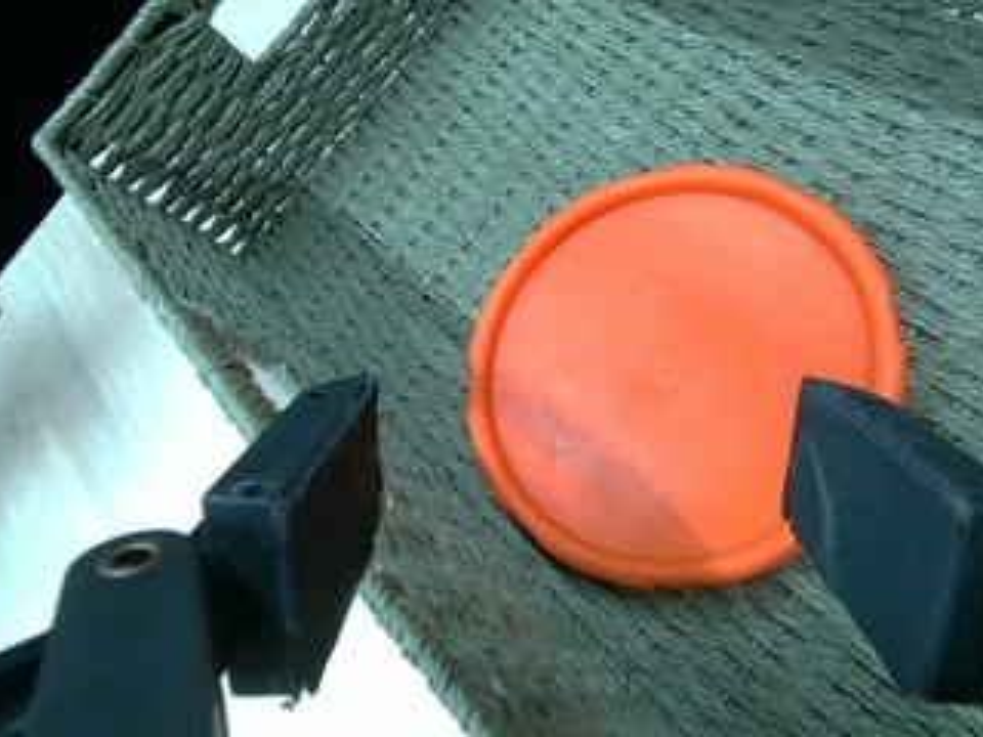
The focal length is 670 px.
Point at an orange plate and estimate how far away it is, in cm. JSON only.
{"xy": [692, 293], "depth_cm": 24.3}
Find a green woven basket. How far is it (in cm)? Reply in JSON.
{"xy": [314, 185], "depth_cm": 36.8}
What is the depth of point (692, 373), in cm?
23.5
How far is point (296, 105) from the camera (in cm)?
33.9
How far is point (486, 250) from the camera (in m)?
0.30
